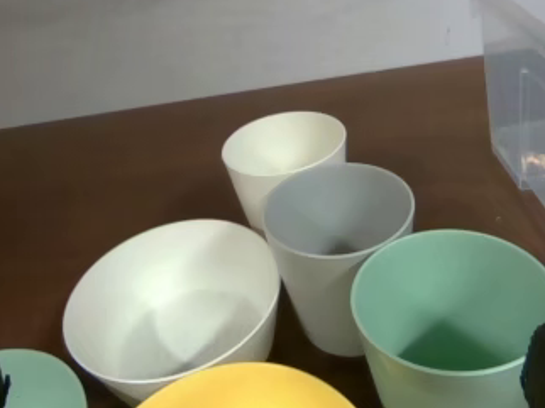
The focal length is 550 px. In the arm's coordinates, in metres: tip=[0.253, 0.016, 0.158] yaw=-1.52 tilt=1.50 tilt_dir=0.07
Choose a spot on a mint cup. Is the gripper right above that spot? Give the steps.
Mint cup: at (454, 295)
Where the gripper would land: below the image
Gap right in the image: about 0.066 m
Gap up in the image: about 0.124 m
Image right, in the arm's axes = (cos(yaw), sin(yaw)) = (cos(-1.52), sin(-1.52)) = (0.051, -0.999)
Image up, in the arm's axes = (-sin(yaw), cos(yaw)) = (0.999, 0.051)
Move = gap right * image right + gap up * image up = 0.066 * (0.051, -0.999) + 0.124 * (0.999, 0.051) = (0.127, -0.060) m
Target = tip + move = (0.253, 0.016) + (0.127, -0.060) = (0.380, -0.044) m
Distance to move = sqrt(0.127^2 + (-0.060)^2) = 0.140 m
Lined up (within 0.02 m)? 0.140 >= 0.02, so no
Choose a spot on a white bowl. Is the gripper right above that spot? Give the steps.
White bowl: at (171, 307)
Where the gripper would land: below the image
Gap right in the image: about -0.092 m
Gap up in the image: about 0.190 m
Image right, in the arm's axes = (cos(yaw), sin(yaw)) = (cos(-1.52), sin(-1.52)) = (0.051, -0.999)
Image up, in the arm's axes = (-sin(yaw), cos(yaw)) = (0.999, 0.051)
Move = gap right * image right + gap up * image up = -0.092 * (0.051, -0.999) + 0.190 * (0.999, 0.051) = (0.185, 0.102) m
Target = tip + move = (0.253, 0.016) + (0.185, 0.102) = (0.438, 0.118) m
Distance to move = sqrt(0.185^2 + 0.102^2) = 0.211 m
Lined up (within 0.02 m)? 0.211 >= 0.02, so no
